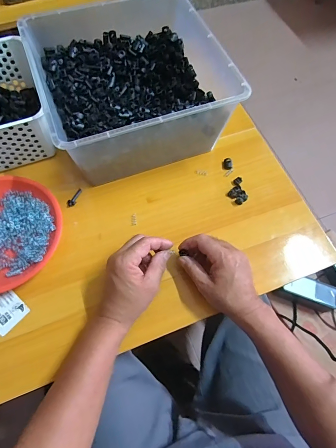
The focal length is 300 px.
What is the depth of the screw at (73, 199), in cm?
52.2
